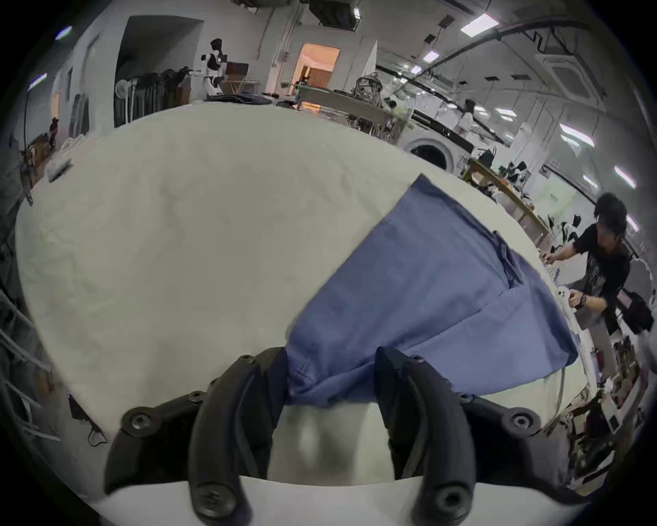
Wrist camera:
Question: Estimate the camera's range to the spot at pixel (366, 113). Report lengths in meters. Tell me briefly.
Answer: It's 1.21 meters away.

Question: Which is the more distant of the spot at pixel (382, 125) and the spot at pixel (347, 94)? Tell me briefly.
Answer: The spot at pixel (382, 125) is farther.

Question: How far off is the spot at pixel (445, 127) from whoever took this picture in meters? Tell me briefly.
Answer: Around 1.05 meters.

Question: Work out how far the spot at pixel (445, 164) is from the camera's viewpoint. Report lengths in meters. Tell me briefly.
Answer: The depth is 1.27 meters.

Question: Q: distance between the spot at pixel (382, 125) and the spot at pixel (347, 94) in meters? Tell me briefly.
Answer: approx 0.39 meters

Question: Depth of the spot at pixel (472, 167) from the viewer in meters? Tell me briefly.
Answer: I'd estimate 1.24 meters.

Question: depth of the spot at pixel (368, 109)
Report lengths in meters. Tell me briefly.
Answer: Looks like 1.15 meters.

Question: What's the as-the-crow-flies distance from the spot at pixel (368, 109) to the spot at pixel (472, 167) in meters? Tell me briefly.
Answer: Roughly 1.00 meters in a straight line.

